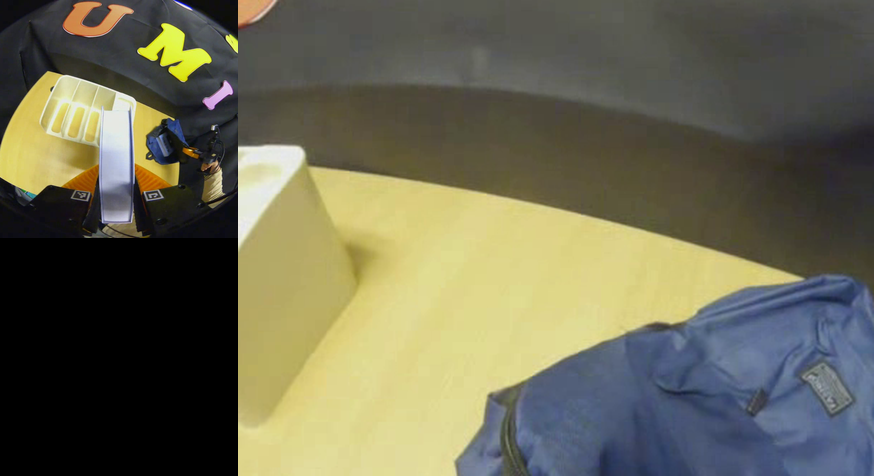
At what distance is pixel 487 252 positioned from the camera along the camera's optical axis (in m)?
0.492

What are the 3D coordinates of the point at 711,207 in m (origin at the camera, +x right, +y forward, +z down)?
(0.153, 0.442, -0.040)

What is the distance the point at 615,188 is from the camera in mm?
481

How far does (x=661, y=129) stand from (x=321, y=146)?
474 millimetres

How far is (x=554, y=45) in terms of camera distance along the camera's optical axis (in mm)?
393

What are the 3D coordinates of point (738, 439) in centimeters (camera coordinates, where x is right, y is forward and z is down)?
(12.6, 26.6, 15.2)

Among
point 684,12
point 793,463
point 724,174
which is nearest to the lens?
point 793,463

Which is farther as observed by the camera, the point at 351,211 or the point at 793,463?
the point at 351,211

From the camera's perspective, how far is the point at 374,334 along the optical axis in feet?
1.366

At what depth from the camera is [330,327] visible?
1.393 ft

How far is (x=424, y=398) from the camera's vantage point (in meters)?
0.359

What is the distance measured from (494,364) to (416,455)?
0.113m

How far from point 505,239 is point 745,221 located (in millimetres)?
254

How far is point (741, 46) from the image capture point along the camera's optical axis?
1.048ft

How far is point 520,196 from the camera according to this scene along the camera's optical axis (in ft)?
1.814

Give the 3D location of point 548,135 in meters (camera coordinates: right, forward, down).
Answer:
(-0.009, 0.467, -0.121)

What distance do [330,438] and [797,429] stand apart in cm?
38.6

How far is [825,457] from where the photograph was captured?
24.2 centimetres

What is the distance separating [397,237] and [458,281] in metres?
0.121

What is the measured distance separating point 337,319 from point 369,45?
36.1cm

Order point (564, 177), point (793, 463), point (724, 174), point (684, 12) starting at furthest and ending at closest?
point (564, 177) → point (724, 174) → point (684, 12) → point (793, 463)

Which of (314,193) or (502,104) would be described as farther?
(502,104)
